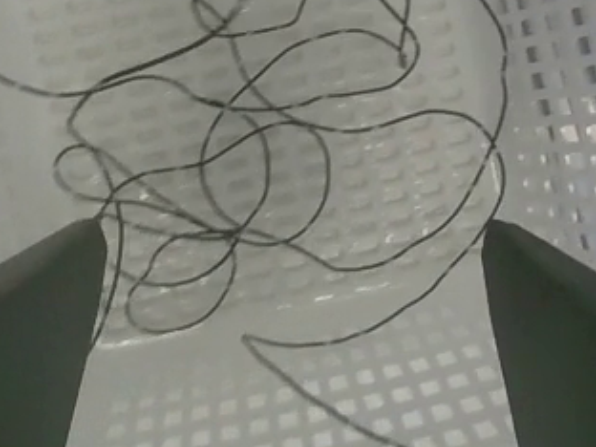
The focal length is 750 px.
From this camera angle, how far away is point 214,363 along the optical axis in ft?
1.03

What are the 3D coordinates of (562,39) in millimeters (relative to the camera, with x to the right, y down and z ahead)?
(98, -68, 270)

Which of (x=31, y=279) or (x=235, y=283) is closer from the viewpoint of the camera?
(x=31, y=279)

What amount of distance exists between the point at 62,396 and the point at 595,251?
21.4 centimetres

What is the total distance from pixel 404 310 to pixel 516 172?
0.07 meters

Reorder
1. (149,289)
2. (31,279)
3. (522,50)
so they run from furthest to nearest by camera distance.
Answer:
(149,289), (522,50), (31,279)

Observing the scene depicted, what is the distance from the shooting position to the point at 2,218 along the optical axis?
28.0cm

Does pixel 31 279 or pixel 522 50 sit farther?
pixel 522 50

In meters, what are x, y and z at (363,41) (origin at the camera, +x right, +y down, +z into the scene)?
(0.028, -0.077, 0.308)

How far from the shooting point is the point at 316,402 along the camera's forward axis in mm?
276

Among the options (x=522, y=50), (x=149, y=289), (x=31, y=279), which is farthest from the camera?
(x=149, y=289)

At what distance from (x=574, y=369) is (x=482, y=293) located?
22.3 centimetres

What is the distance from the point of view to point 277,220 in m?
0.32

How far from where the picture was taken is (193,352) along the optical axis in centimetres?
32.1

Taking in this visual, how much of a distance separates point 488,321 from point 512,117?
0.277 ft

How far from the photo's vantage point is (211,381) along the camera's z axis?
0.30m

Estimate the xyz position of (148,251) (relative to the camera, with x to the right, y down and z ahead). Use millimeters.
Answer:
(-63, 11, 313)

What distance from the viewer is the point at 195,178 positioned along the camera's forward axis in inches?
12.22

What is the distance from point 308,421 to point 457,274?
100 millimetres

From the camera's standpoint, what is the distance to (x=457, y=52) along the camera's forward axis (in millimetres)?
311

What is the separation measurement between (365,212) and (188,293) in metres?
0.08

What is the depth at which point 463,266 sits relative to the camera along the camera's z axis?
325 millimetres
